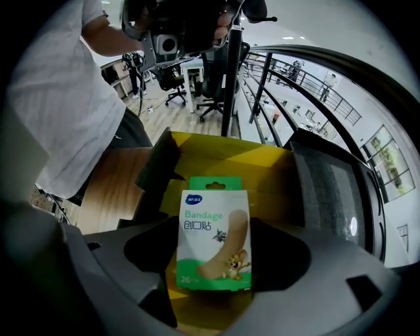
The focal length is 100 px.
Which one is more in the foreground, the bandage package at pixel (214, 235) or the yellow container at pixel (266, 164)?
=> bandage package
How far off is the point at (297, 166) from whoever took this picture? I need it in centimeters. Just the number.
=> 8
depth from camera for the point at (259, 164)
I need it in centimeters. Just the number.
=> 14
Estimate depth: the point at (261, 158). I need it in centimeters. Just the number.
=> 12
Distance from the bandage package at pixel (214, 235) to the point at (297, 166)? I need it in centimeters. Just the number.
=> 10
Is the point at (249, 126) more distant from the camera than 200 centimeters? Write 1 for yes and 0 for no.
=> 0
